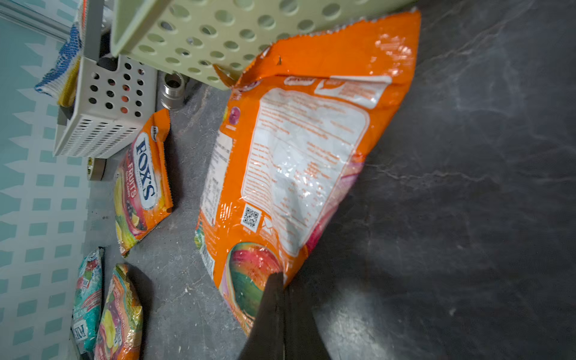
- the pale yellow-green perforated plastic basket range from camera (mm): 120
- the pale yellow-green perforated plastic basket at pixel (178, 35) distance from the orange candy bag at pixel (319, 94) (mm): 93
- true length of the orange candy bag at pixel (319, 94) (mm): 156
